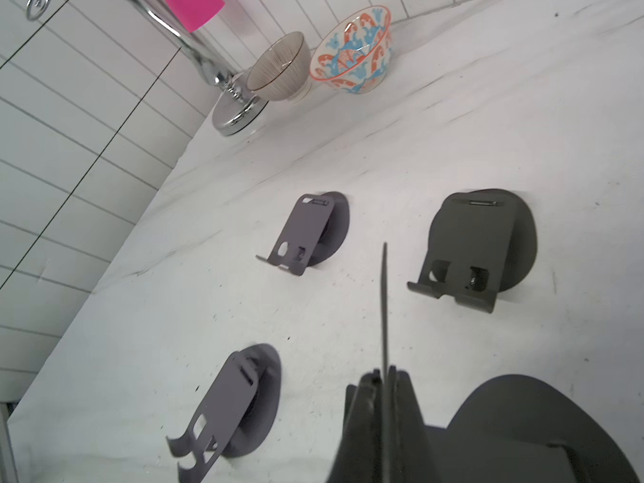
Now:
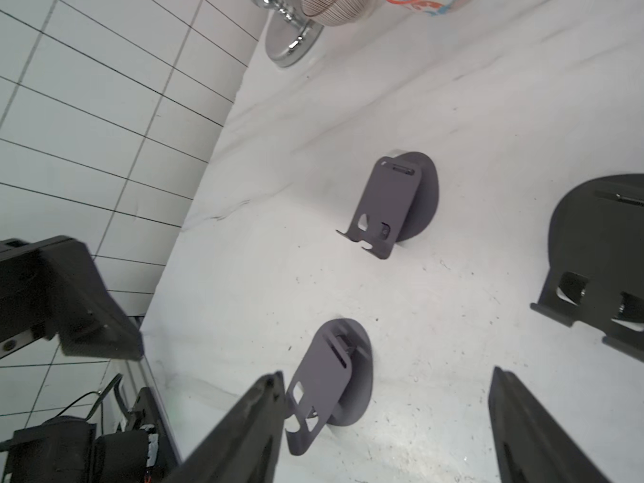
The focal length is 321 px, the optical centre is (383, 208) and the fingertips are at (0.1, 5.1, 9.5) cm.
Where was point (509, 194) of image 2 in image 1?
[401, 214]
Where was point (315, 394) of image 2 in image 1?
[216, 424]
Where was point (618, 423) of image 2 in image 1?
[476, 376]
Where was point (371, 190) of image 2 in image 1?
[292, 221]
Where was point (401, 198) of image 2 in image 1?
[316, 224]
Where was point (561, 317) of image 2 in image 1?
[431, 292]
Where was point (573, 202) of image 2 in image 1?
[441, 209]
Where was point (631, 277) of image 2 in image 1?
[476, 254]
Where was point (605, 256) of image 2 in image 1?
[460, 242]
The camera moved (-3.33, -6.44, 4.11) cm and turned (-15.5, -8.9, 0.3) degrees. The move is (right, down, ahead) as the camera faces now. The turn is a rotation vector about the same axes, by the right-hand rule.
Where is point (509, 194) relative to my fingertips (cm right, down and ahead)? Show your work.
Same point in image 1: (401, 214)
Lens distortion: small
With the camera's turn undone = (401, 214) rotated by (15.5, 8.9, -0.3) degrees = (453, 124)
Shift in y = 124 - 194 = -70 px
Pixels from centre = 124 - 208 = -84 px
Depth = (focal length * move down - pixels from centre * move ahead) / shift = (321 * (-6.44) - (-84) * 4.11) / (-70) = (-2067.24 - (-345.24)) / (-70) = -1722 / (-70) = 24.6 cm
Right of the camera = (x - centre x) * depth / focal length = (509 - 383) * 24.6 / 321 = 9.7 cm
Down from the camera = (y - centre y) * depth / focal length = (194 - 208) * 24.6 / 321 = -1.1 cm
Offset = (right, down, depth) - fingertips = (9.7, -1.1, 24.6) - (0.1, 5.1, 9.5) = (9.6, -6.2, 15.1) cm
Between the fingers? no
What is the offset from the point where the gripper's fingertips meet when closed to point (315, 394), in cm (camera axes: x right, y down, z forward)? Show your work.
Same point in image 1: (216, 424)
Lens distortion: small
With the camera's turn undone = (216, 424) rotated by (15.5, 8.9, -0.3) degrees = (292, 307)
Shift in y = 307 - 394 = -87 px
Pixels from centre = 307 - 208 = 99 px
Depth = (focal length * move down - pixels from centre * move ahead) / shift = (321 * (-6.44) - 99 * 4.11) / (-87) = (-2067.24 - 406.89) / (-87) = -2474.13 / (-87) = 28.4 cm
Right of the camera ≈ -6.0 cm
Down from the camera ≈ 15.3 cm
Offset = (right, down, depth) - fingertips = (-6.0, 15.3, 28.4) - (0.1, 5.1, 9.5) = (-6.1, 10.2, 18.9) cm
Between the fingers? no
